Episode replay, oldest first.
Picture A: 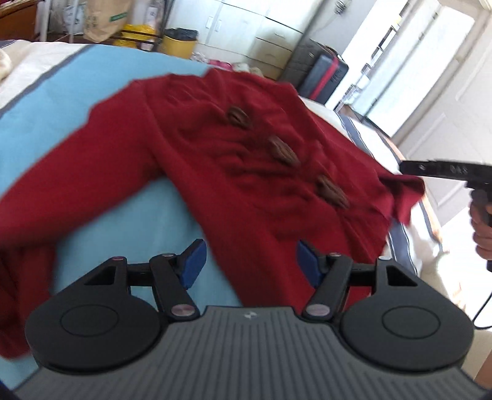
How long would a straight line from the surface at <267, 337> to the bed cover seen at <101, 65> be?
About 49.1 centimeters, straight-line.
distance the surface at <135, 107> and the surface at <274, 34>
They're about 183.5 centimeters apart.
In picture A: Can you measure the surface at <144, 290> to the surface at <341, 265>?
Approximately 14.2 centimeters.
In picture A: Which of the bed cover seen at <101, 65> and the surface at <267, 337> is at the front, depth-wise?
The nearer one is the surface at <267, 337>.
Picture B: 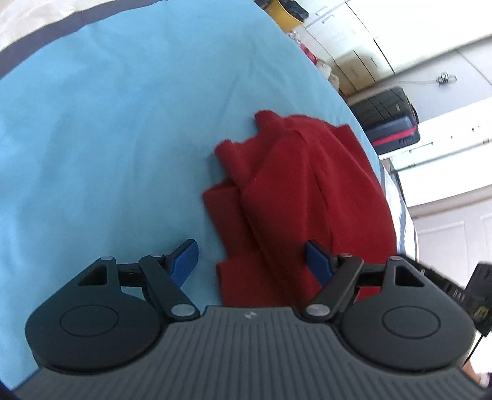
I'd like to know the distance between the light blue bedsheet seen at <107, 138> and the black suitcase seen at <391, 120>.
roughly 120.5 centimeters
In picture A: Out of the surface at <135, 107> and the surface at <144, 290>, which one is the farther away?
Farther: the surface at <135, 107>
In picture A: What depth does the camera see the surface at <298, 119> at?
Approximately 35.6 centimeters.
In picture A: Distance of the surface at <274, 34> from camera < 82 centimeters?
nope
